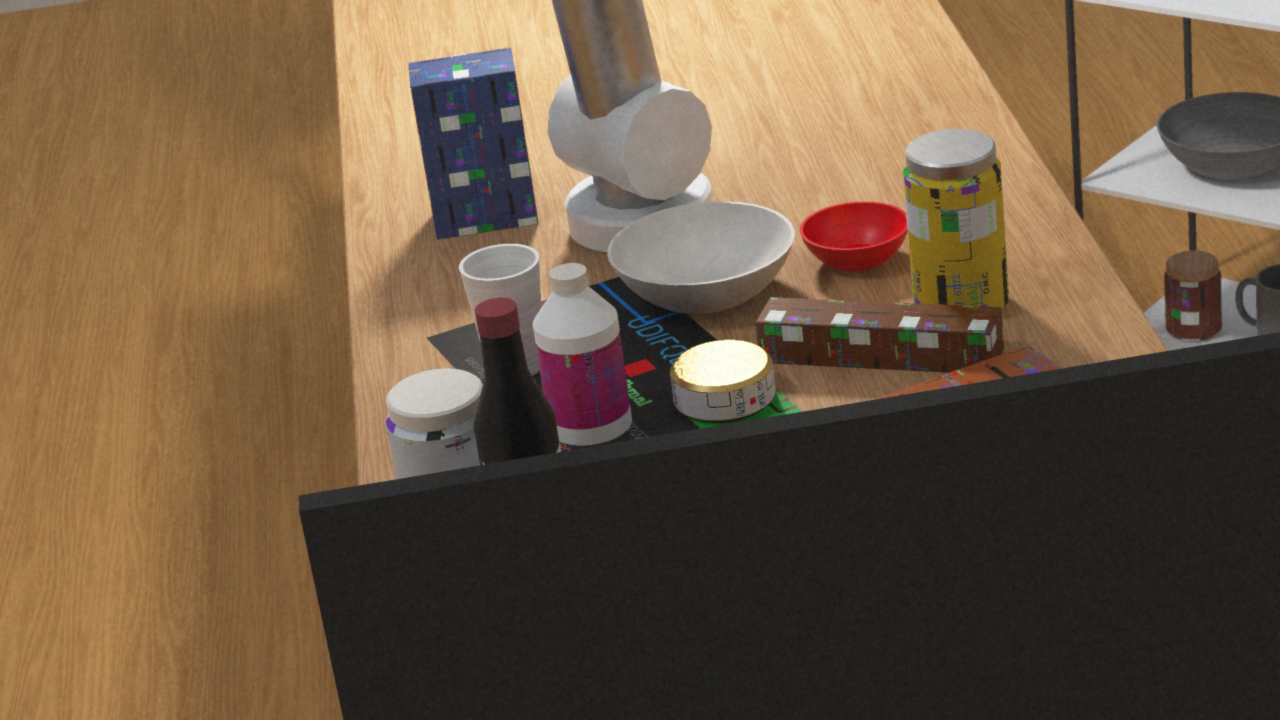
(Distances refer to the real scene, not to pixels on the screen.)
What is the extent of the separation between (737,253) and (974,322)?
0.986ft

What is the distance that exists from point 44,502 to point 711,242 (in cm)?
150.7

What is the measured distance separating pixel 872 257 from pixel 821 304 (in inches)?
4.93

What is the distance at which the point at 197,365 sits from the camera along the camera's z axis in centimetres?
391.7

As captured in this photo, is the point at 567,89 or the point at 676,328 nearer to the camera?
the point at 676,328

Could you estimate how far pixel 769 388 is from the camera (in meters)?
2.172

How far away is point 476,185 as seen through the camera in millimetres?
2524

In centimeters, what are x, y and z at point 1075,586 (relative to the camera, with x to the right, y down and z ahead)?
(29.1, 15.2, 177.4)

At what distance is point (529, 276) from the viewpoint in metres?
2.231

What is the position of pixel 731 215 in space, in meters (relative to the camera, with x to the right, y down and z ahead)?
(0.083, -0.132, 2.416)

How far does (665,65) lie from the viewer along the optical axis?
2.871m

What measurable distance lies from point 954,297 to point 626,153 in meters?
0.348

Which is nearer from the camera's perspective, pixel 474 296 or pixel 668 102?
pixel 474 296

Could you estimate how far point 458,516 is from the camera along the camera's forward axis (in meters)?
1.692

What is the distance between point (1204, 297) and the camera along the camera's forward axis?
11.691ft

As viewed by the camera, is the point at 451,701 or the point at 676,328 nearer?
the point at 451,701

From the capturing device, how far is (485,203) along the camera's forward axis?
8.314 feet
